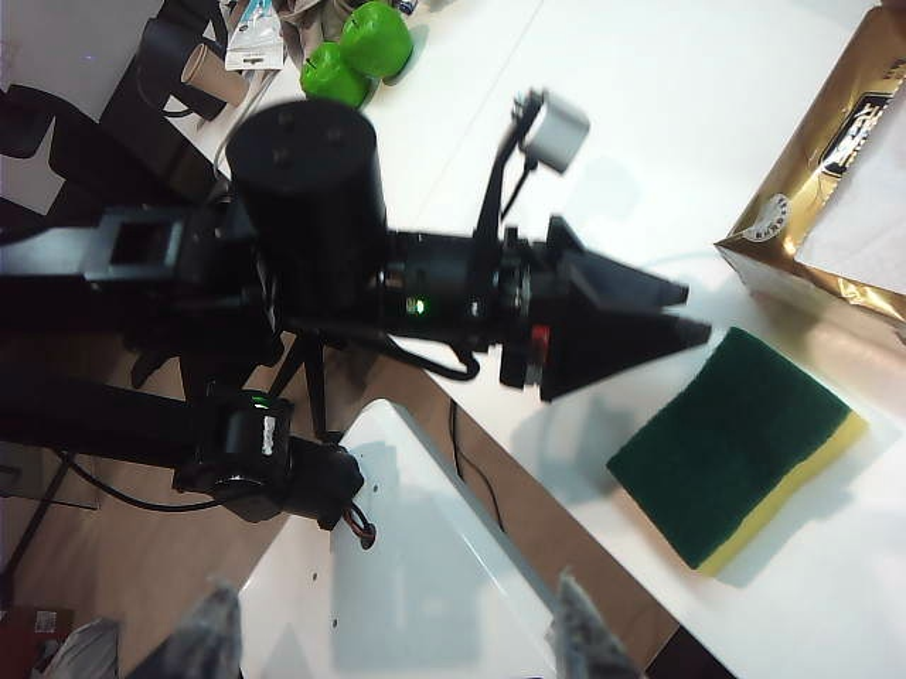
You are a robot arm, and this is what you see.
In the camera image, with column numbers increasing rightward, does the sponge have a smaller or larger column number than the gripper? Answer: larger
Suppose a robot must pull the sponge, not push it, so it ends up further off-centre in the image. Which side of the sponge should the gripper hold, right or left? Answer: right
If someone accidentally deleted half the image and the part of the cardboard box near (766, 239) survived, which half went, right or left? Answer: left
